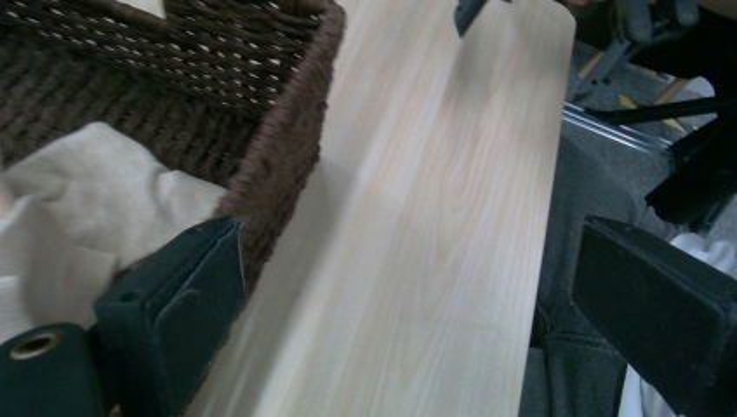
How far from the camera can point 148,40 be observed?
216mm

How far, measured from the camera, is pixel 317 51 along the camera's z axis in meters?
0.149

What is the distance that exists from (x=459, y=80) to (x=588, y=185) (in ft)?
0.559

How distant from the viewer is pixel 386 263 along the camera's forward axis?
0.246m

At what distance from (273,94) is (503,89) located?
0.690 ft

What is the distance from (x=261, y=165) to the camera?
0.130 meters

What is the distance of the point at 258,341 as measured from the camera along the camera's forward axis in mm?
212

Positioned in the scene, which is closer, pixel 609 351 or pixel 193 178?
pixel 193 178

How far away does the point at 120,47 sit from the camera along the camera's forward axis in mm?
231

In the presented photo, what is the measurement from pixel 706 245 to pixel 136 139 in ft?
1.609

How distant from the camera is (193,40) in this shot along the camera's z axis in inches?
7.90

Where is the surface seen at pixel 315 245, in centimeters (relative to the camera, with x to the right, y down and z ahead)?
(-3.4, 2.4, 24.0)

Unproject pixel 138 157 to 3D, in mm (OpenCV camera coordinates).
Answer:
(-127, -28, 206)

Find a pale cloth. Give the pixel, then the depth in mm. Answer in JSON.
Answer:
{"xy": [79, 209], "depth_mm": 201}

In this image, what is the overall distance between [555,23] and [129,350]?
453 mm

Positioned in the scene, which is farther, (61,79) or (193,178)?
(61,79)

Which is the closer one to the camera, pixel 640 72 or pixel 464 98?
pixel 464 98

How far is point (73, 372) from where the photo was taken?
0.050 meters
